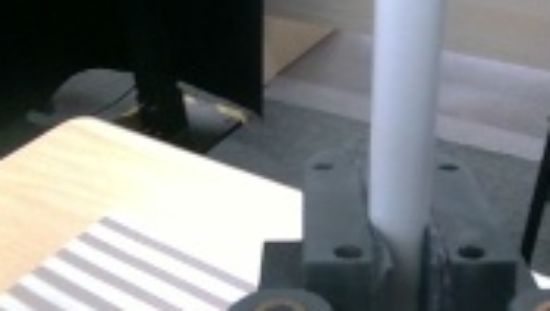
**Guess how far the spot at (482, 268) is from the lens.
(A) 7 centimeters
(B) 4 centimeters
(C) 26 centimeters
(D) 14 centimeters**
A

**The spot at (205, 95) is how far from the camera?
(A) 104 centimeters
(B) 191 centimeters**
B

**depth of the spot at (542, 67)
(A) 87 centimeters
(B) 155 centimeters**
B

**What's the distance to the spot at (102, 177) from the camera position?
(A) 38 centimeters
(B) 64 centimeters**
B

**am i right that the spot at (51, 54) is further from camera than the spot at (548, 309)
(A) Yes
(B) No**
A

**Depth reading at the spot at (237, 92)?
(A) 39 centimeters
(B) 81 centimeters
(C) 167 centimeters
(D) 19 centimeters**
C

